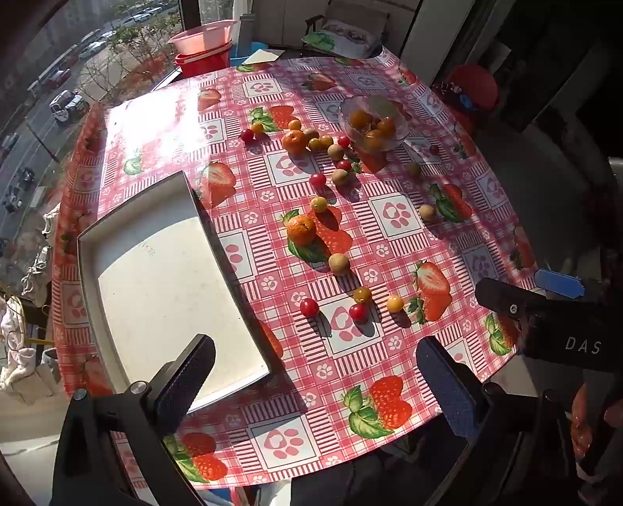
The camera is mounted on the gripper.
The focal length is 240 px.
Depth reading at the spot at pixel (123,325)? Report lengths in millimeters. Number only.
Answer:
245
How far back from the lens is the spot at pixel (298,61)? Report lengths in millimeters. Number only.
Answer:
477
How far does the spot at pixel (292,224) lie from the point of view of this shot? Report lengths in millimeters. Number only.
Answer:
293
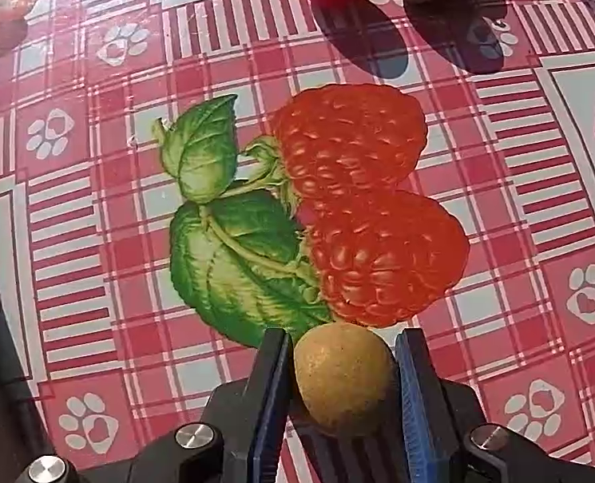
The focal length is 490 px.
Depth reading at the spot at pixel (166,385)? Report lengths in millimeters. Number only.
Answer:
131
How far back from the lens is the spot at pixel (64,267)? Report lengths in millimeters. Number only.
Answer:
139
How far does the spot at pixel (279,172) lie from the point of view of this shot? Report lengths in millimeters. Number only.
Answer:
144
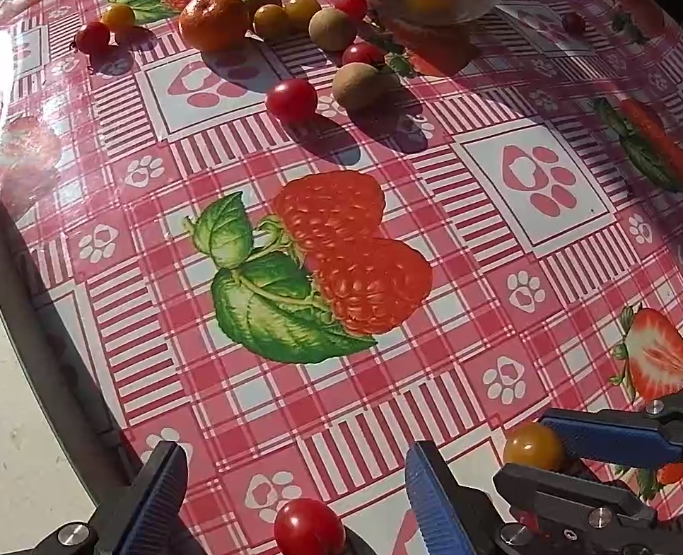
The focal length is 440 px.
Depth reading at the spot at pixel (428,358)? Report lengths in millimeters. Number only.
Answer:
160
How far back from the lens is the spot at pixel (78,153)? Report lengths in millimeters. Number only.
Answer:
185
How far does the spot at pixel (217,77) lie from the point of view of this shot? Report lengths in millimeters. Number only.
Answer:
212
